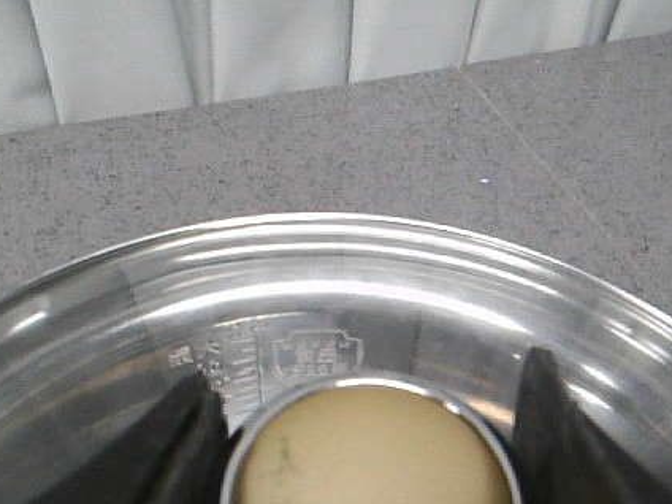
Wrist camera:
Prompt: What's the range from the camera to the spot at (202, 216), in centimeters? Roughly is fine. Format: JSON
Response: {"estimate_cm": 43}

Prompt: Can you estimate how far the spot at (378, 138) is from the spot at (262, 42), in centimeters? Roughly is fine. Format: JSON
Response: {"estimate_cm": 10}

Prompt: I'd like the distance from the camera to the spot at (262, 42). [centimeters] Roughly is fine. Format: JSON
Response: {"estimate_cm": 50}

